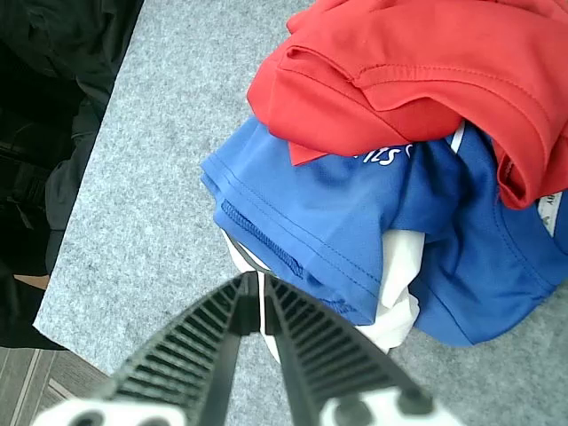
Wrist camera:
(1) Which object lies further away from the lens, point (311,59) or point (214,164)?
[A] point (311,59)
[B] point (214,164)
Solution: B
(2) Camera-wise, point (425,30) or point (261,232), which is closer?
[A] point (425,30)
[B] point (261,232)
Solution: A
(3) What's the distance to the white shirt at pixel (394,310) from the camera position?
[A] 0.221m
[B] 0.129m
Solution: A
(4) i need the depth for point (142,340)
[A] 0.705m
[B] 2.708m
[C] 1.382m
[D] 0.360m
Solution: D
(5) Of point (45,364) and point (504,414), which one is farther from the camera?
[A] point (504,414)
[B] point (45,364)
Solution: B
